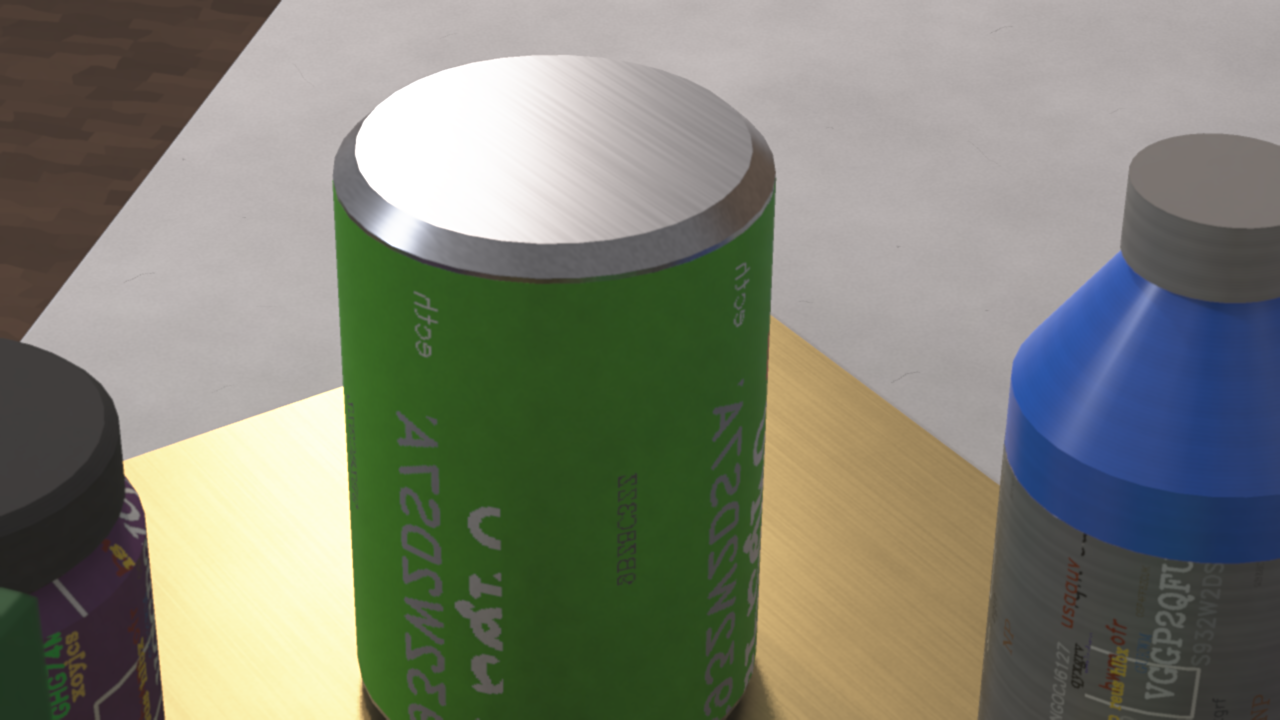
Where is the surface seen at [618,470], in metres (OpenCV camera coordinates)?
(-0.004, 0.018, 0.476)

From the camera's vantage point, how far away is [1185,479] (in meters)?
0.440

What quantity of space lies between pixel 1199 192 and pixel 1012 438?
5.2cm

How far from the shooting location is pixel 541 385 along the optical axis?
0.465 metres

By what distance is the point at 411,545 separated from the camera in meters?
0.493

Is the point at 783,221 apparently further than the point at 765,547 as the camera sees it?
Yes

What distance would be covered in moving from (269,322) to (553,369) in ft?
0.647

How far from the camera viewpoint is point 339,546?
573 millimetres

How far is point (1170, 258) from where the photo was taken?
1.437ft

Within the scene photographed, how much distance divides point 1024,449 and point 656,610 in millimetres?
74

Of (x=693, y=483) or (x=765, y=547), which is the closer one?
(x=693, y=483)

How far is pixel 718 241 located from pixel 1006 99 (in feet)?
0.966

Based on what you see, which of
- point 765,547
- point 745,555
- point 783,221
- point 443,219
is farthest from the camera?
point 783,221

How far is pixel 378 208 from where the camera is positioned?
467mm

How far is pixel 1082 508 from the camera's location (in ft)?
1.478

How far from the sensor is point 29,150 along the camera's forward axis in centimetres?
225.2

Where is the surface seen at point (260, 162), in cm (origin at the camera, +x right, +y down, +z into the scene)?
(-9.3, -4.8, 71.1)

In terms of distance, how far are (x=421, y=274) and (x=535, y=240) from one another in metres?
0.020

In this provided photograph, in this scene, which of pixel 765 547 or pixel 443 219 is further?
pixel 765 547

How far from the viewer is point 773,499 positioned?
588 millimetres

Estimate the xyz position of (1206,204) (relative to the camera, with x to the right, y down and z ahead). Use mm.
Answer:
(85, -23, 437)

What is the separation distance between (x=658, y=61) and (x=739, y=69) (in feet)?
0.070

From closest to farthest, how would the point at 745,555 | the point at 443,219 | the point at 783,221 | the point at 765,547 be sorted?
the point at 443,219
the point at 745,555
the point at 765,547
the point at 783,221
